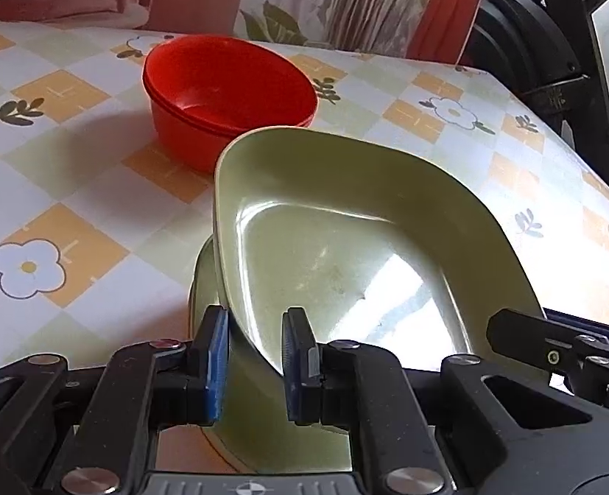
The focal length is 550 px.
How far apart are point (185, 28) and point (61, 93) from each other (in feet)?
0.998

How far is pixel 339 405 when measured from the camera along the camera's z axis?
10.6 cm

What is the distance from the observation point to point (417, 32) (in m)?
0.785

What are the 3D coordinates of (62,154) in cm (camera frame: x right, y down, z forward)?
(-16.0, -6.0, 33.7)

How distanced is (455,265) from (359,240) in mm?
49

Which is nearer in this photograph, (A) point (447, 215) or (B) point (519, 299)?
(B) point (519, 299)

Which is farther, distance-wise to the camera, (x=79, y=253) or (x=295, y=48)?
(x=295, y=48)

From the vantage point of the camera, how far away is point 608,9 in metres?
0.962

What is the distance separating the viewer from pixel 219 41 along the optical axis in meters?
0.390

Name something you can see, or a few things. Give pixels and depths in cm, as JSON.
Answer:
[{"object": "green rounded plate", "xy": [336, 251], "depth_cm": 23.4}, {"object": "black exercise bike", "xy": [594, 1], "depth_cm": 74.1}]

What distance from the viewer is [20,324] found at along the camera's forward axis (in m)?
0.247

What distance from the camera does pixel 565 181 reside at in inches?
21.74

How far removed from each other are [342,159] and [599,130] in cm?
72.8

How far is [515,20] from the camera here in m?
0.848

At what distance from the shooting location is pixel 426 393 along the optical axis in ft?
0.326

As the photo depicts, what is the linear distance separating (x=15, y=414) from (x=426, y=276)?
202 millimetres

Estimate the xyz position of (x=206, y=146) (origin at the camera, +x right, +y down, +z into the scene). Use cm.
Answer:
(-6.0, -6.2, 33.2)

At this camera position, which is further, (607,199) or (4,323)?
(607,199)
